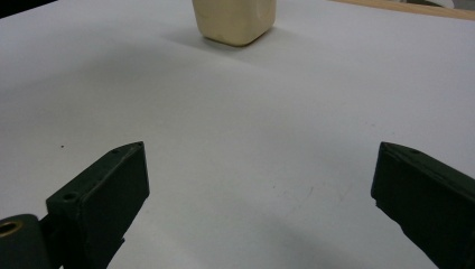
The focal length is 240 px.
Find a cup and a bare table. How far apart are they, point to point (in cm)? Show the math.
Cup: at (235, 20), depth ~ 26.2 cm
Bare table: at (252, 112), depth ~ 21.1 cm
Difference across the image ~ 10.5 cm
Depth difference = 26.2 - 21.1 = 5.1 cm
Distance = sqrt(difference across the image**2 + depth difference**2) = sqrt(10.5**2 + 5.1**2) = 11.7 cm
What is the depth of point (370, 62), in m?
0.248
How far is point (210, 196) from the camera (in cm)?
15.8
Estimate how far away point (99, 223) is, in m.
0.066
